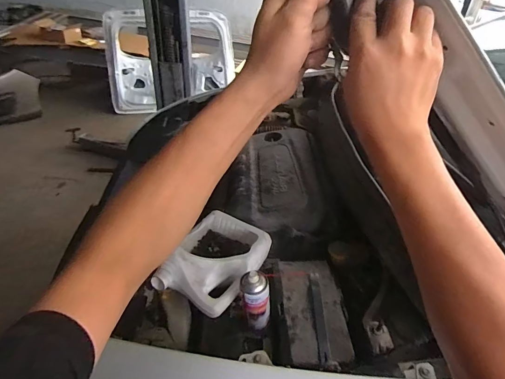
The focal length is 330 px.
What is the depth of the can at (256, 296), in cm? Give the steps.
Edges: (250, 271), (262, 329)
Real size ~ 13.4 cm
Size in the image = sqrt((262 - 250)**2 + (329 - 271)**2) = 59 px
Distance from the camera = focal length * real size / size in the image = 330 * 13.4 / 59 = 74.9 cm
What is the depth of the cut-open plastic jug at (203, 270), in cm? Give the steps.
Edges: (151, 284), (271, 239)
Real size ~ 33.9 cm
Size in the image = sqrt((271 - 151)**2 + (284 - 239)**2) = 128 px
Distance from the camera = focal length * real size / size in the image = 330 * 33.9 / 128 = 87.4 cm
